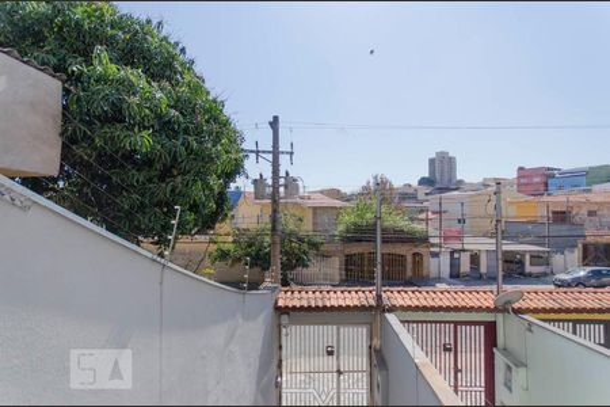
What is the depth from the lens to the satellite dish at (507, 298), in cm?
524.0
